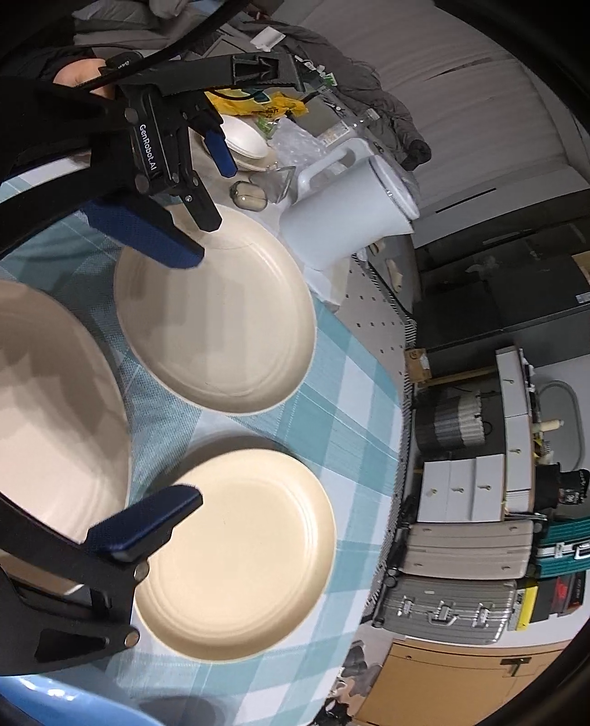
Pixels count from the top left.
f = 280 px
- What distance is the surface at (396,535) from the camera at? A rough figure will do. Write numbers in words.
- Fifty-three inches
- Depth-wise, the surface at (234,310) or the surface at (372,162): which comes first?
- The surface at (234,310)
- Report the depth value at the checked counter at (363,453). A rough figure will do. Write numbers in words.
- Fourteen inches
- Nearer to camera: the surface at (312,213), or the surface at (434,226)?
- The surface at (312,213)
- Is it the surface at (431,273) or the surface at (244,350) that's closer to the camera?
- The surface at (244,350)
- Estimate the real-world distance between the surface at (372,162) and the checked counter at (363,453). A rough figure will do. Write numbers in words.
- Nineteen inches
